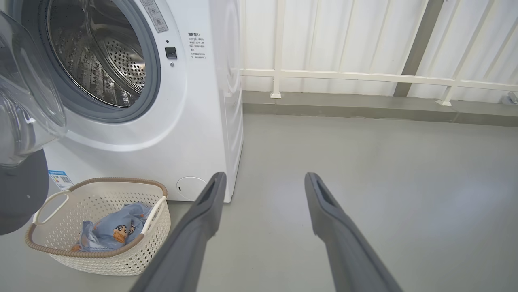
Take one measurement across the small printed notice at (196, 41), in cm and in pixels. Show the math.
Real size ≈ 4.4 cm
Endpoints: (196, 33), (198, 58)
Apparent size = √((198 − 196)² + (58 − 33)²) = 25 px
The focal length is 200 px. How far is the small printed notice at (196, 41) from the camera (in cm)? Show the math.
Distance from the camera = focal length × real size ÷ apparent size = 200 × 4.4 ÷ 25 = 35.2 cm
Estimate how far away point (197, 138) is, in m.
0.494
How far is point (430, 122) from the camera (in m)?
1.163
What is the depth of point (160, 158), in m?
0.539
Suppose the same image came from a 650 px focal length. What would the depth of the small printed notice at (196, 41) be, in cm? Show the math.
Distance from the camera = focal length × real size ÷ apparent size = 650 × 4.4 ÷ 25 = 114.4 cm
